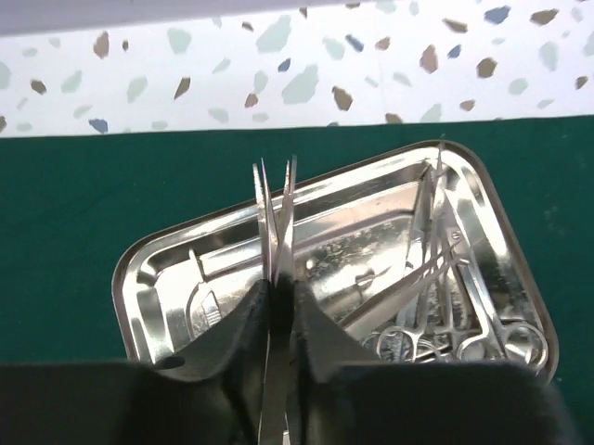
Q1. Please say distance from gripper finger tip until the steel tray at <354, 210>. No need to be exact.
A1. My estimate: 102 millimetres.

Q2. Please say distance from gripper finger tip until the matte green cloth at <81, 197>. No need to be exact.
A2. My estimate: 181 millimetres.

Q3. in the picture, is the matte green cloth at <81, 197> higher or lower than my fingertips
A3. The matte green cloth at <81, 197> is higher in the picture.

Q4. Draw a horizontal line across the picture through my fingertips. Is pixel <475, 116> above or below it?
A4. Pixel <475, 116> appears above the fingertips in the picture.

